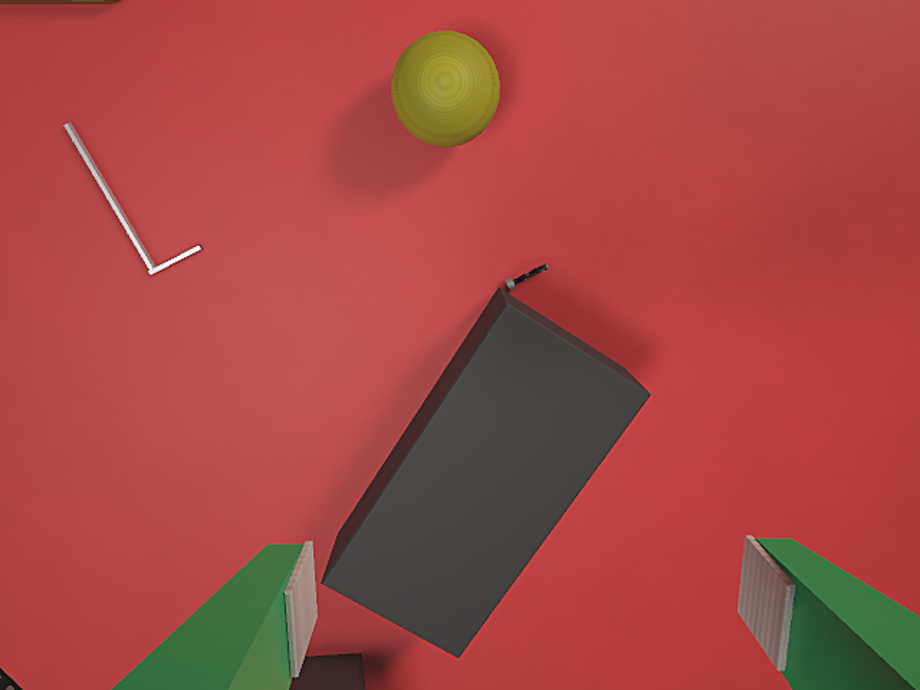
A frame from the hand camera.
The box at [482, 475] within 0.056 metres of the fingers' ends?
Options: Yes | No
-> No
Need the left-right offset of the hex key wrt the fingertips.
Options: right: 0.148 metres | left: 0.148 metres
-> left: 0.148 metres
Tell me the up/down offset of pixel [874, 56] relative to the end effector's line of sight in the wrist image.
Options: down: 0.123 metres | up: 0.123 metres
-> up: 0.123 metres
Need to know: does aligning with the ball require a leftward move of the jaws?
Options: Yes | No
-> Yes
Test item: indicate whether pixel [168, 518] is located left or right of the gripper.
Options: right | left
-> left
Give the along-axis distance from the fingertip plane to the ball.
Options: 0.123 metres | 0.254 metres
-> 0.123 metres
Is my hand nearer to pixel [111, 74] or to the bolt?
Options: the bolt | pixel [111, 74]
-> the bolt
